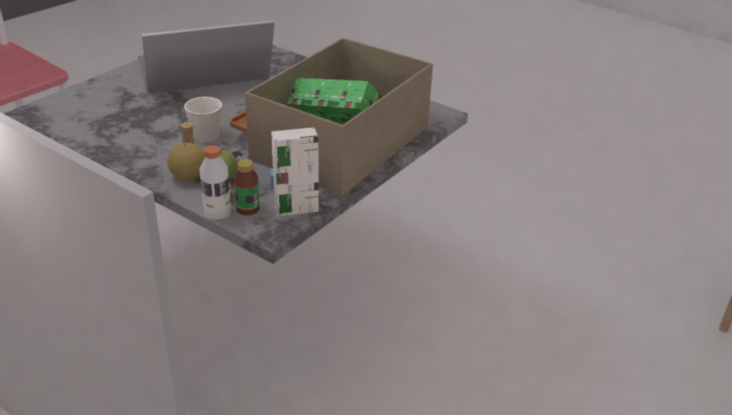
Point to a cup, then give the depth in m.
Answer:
[205,118], 1.826 m

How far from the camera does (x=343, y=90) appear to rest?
5.825 feet

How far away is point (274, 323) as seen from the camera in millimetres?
2412

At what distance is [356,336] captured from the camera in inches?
93.56

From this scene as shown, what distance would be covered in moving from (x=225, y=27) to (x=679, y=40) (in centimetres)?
320.4

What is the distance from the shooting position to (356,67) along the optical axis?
2.000 metres

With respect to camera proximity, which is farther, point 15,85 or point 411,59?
point 15,85

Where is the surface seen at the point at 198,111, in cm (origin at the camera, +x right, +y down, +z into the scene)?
(-40.0, -23.1, 189.5)

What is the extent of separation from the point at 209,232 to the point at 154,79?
2.795ft

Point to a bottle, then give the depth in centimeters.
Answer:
[215, 184], 157.6 centimeters

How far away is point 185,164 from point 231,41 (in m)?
0.460

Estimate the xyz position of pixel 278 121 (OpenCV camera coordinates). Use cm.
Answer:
(-18.9, -18.5, 170.6)

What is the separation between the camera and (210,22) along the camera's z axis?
4366 mm

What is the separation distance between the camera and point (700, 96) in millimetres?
3787

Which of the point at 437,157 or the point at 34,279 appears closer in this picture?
the point at 34,279

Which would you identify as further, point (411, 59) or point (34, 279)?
point (411, 59)

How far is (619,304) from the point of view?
2.532m

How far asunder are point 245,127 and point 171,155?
0.261 m

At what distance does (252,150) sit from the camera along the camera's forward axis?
179.7cm
